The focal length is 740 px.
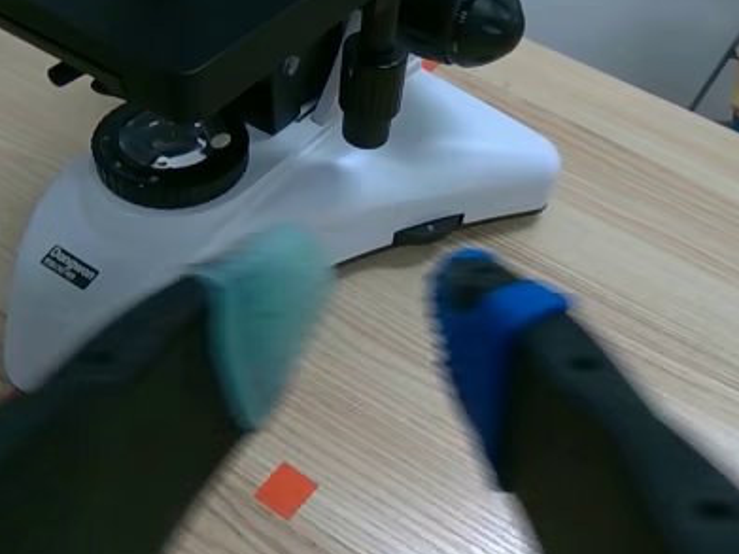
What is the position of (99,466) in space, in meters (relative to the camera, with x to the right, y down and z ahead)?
(-0.029, 0.021, 0.084)

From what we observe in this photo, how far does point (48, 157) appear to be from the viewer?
43.0cm

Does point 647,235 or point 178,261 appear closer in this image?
point 178,261

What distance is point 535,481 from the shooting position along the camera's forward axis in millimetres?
94

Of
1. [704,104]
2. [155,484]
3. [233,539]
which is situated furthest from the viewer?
[704,104]

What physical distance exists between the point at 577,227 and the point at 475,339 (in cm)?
35.3

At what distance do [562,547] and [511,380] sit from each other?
2.2cm

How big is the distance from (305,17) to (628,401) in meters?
0.180

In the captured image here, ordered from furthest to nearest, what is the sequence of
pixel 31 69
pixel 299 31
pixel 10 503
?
pixel 31 69
pixel 299 31
pixel 10 503

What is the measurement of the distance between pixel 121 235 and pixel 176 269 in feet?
0.087

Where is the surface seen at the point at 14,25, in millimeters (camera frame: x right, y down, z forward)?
(-101, -72, 216)

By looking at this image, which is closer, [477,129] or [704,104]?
[477,129]

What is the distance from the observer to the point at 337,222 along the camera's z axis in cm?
35.8

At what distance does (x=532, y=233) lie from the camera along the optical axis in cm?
43.1

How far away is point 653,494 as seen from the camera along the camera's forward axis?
0.222 feet

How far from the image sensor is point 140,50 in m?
0.198

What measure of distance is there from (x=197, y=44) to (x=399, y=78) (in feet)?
0.390

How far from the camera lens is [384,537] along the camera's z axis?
312 millimetres

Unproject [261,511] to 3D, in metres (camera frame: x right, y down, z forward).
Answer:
(-0.044, 0.098, 0.315)

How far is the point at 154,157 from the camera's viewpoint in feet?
1.033

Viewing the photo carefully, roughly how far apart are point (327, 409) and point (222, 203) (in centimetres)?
10.6

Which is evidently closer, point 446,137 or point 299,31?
point 299,31

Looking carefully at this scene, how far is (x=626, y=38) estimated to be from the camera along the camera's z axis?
1.420 metres
